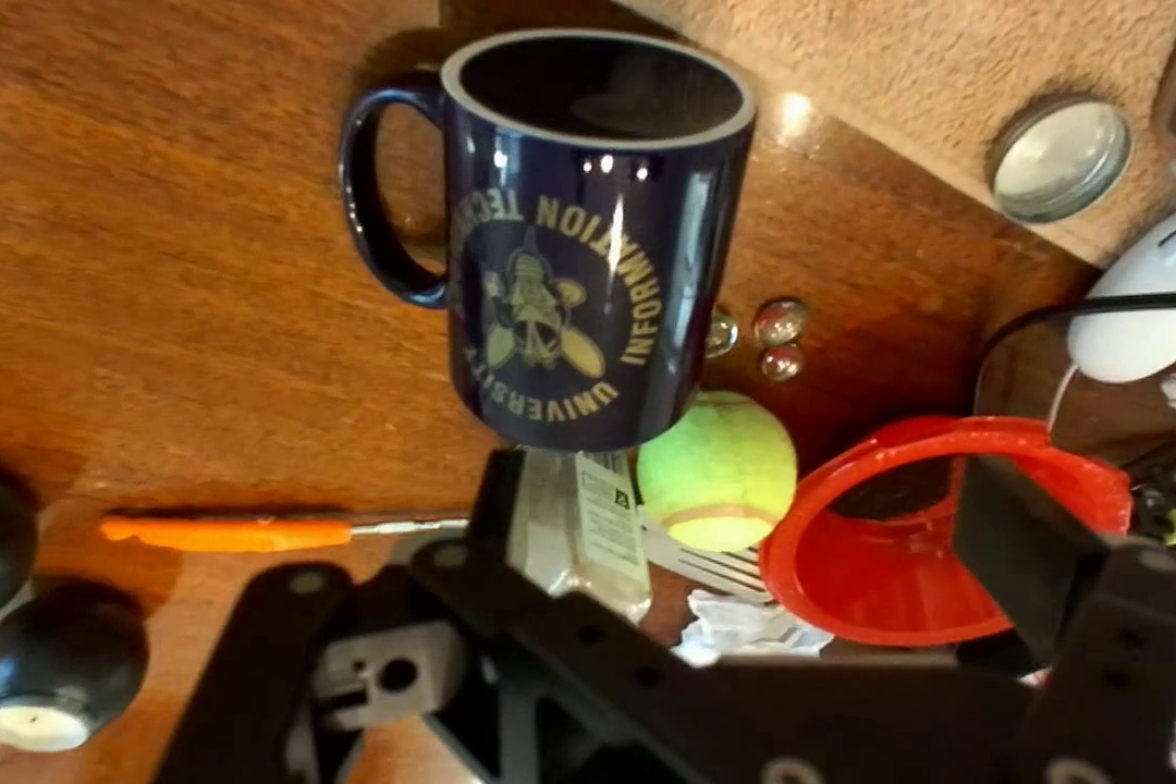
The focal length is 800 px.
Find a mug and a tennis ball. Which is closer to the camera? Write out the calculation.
Mug: at (591, 273), depth ≈ 19.5 cm
Tennis ball: at (719, 468), depth ≈ 29.1 cm
Compare the depths: 19.5 < 29.1
Closer to the camera: mug
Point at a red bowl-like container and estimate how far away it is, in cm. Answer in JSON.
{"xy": [896, 595], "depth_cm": 39.3}
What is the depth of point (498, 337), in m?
0.21
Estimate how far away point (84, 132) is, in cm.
23.9
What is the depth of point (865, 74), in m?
0.25
